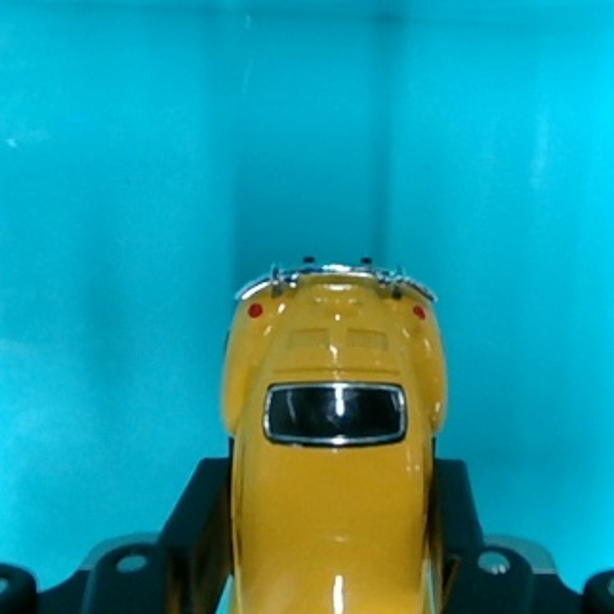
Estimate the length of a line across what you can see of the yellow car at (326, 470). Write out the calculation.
True span ~ 3.7 cm
Edges: (231, 470), (433, 470)
Span in pixels = 433 - 231 = 202 px
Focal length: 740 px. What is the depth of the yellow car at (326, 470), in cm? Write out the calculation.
Depth = focal length * true span / span in pixels = 740 * 3.7 / 202 = 13.6 cm
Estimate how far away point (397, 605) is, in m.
0.128
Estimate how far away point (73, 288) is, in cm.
20.6
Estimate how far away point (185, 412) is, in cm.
22.3
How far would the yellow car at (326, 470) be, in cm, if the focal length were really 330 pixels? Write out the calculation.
Depth = focal length * true span / span in pixels = 330 * 3.7 / 202 = 6.0 cm
